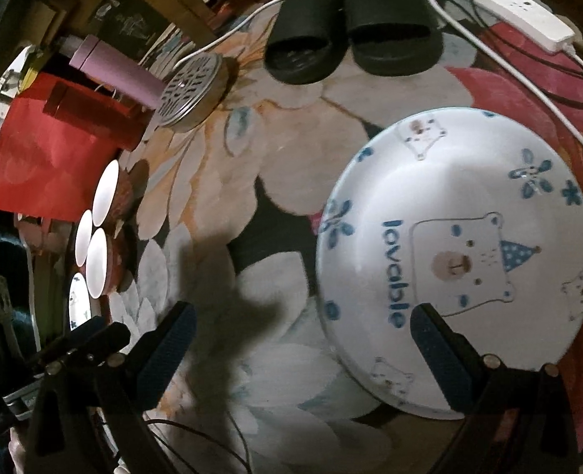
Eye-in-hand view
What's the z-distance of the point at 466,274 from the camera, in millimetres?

133 mm, roughly.

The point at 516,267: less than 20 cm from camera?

yes

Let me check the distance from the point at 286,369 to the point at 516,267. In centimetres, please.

Straight line: 19.2 cm.

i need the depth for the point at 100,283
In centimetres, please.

Maybe 33.9 cm.

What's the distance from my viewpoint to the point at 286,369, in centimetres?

Somewhere near 19.7 cm.

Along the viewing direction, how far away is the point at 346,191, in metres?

Approximately 0.157 m.

